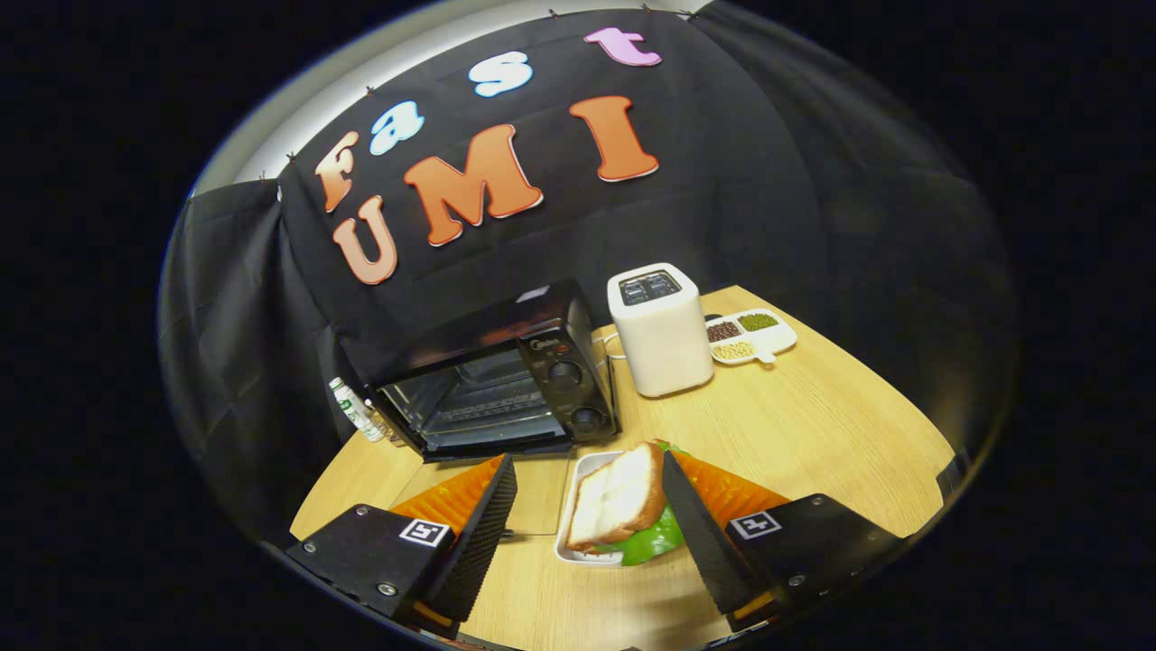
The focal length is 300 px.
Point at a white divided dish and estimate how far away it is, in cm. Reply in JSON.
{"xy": [751, 336], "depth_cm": 40.4}
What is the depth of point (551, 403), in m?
0.303
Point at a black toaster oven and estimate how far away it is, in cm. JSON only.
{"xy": [497, 380], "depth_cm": 50.5}
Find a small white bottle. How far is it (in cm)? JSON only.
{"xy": [353, 409], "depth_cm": 46.8}
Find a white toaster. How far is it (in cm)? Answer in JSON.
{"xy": [659, 329], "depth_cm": 34.0}
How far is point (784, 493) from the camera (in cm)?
20.0
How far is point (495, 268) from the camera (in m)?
0.705
